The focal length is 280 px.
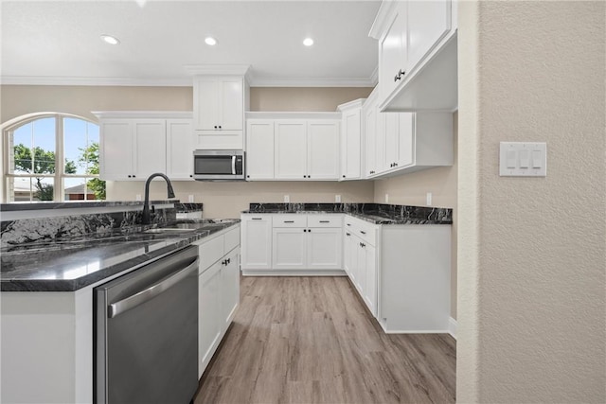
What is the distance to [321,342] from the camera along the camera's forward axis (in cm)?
216

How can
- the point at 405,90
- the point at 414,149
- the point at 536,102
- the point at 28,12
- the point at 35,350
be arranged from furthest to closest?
the point at 28,12 → the point at 414,149 → the point at 405,90 → the point at 536,102 → the point at 35,350

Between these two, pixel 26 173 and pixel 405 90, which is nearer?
pixel 405 90

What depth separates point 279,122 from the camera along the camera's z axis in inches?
167

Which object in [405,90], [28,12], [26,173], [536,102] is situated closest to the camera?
[536,102]

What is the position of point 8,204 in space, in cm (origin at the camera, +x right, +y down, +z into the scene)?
(-116, 1, 112)

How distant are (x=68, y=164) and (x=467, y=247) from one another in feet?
19.8

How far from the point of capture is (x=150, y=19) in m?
3.04

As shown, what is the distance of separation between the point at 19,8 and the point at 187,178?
8.00 ft

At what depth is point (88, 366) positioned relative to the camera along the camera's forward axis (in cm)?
74

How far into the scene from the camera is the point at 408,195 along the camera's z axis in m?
3.19

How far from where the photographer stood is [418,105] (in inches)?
83.6

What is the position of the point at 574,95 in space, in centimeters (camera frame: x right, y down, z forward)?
(96, -38, 101)

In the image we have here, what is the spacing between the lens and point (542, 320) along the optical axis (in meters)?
1.00

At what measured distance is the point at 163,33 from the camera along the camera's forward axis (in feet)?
10.8

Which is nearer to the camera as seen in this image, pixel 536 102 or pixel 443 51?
pixel 536 102

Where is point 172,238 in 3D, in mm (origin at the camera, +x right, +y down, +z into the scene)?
(-618, 175, 1353)

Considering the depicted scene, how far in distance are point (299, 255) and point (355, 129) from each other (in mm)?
1943

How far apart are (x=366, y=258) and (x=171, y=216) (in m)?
1.78

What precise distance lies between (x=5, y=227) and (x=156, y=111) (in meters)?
4.02

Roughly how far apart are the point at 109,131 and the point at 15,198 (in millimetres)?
2293

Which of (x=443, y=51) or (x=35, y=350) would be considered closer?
(x=35, y=350)

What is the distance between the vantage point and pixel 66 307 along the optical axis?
2.27ft
